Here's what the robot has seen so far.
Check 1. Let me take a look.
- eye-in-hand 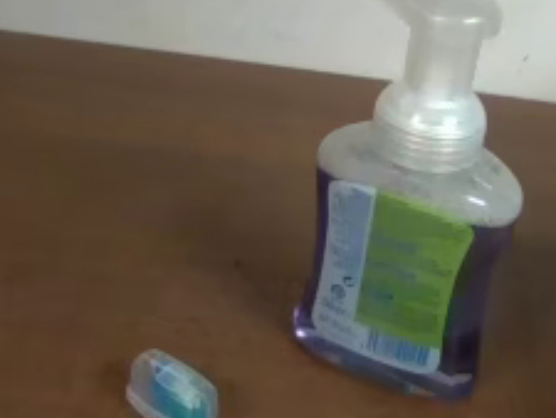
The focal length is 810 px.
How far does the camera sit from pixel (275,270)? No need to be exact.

407 mm

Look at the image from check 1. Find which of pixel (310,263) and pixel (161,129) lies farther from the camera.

pixel (161,129)

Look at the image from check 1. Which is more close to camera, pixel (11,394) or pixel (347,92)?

pixel (11,394)

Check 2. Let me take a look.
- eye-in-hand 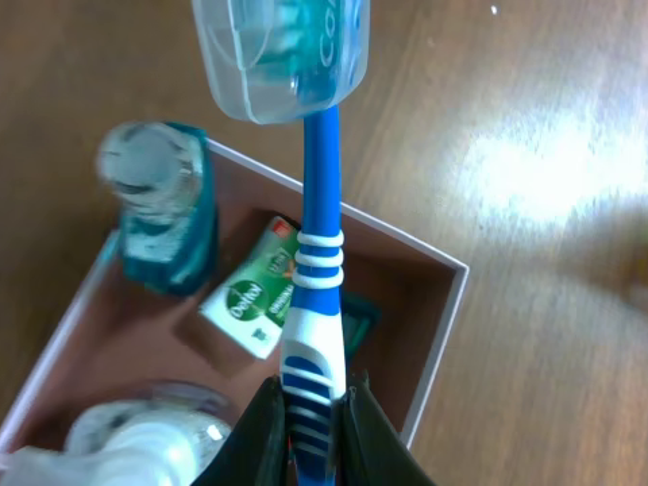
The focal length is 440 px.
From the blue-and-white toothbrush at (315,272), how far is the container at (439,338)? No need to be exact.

189 mm

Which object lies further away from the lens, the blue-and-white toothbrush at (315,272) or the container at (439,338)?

the container

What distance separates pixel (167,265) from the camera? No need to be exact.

192 mm

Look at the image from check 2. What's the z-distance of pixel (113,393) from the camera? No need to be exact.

296 mm

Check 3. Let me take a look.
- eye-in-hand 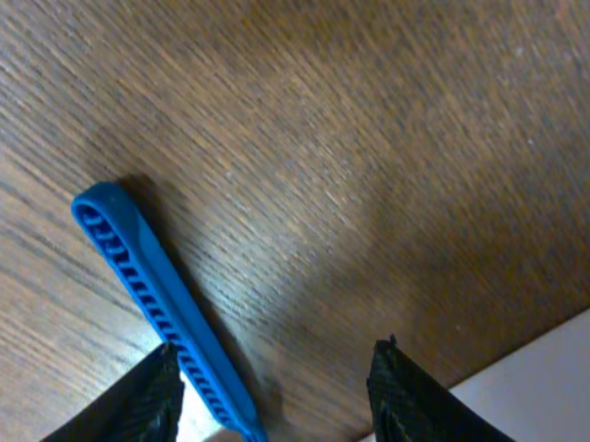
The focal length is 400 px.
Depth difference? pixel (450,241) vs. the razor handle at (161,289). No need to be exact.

21 mm

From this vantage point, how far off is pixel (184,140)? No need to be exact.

95 mm

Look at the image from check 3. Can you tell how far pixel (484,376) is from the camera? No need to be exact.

133 mm

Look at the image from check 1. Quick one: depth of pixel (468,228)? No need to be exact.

292 mm

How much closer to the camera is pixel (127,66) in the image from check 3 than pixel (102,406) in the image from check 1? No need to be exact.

242 mm

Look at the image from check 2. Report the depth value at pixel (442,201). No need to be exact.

371 mm

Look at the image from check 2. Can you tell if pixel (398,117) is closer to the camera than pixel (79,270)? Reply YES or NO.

NO

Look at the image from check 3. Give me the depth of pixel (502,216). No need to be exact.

117 mm

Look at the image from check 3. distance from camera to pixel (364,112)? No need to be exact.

99 mm

